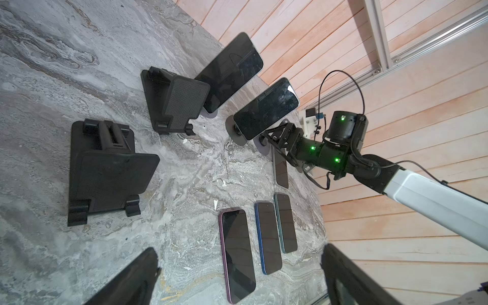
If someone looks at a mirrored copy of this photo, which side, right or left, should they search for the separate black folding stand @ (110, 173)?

Right.

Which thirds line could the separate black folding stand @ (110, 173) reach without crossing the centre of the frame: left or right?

Left.

